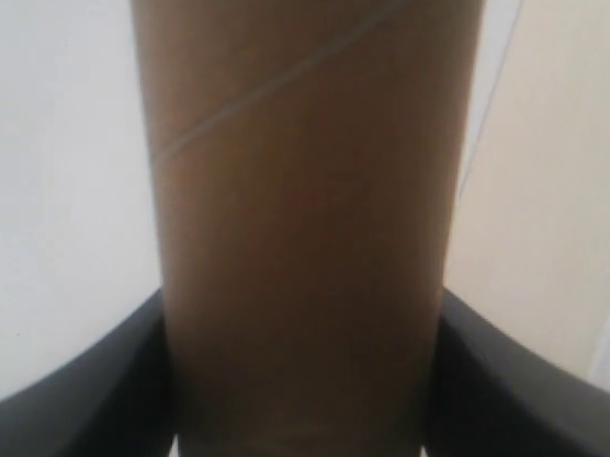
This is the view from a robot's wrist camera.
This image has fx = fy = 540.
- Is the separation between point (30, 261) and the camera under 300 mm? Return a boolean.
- False
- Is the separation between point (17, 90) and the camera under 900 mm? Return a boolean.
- True
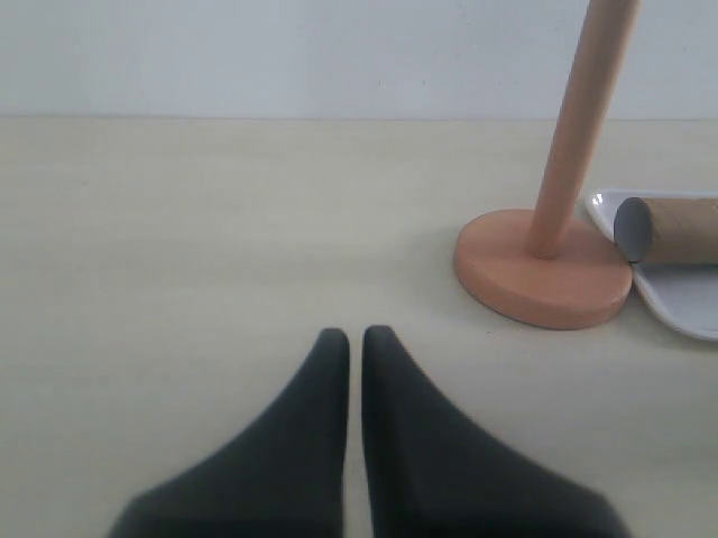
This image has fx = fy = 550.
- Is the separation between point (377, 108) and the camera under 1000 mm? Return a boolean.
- True
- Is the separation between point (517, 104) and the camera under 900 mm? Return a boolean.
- True
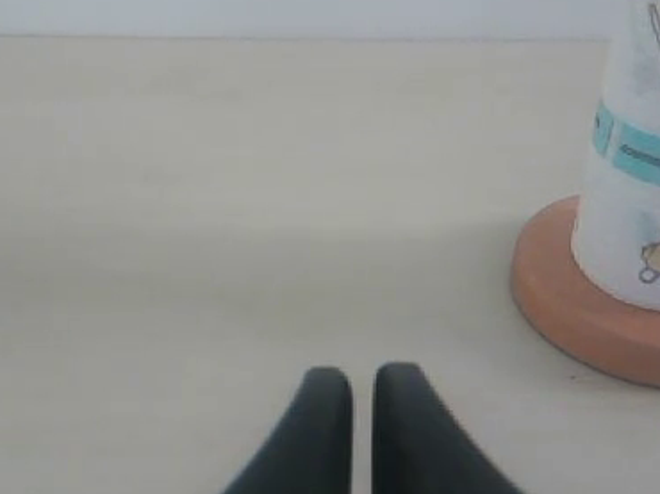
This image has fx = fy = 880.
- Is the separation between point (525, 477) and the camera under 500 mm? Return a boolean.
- True
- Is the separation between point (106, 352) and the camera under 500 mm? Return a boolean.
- True
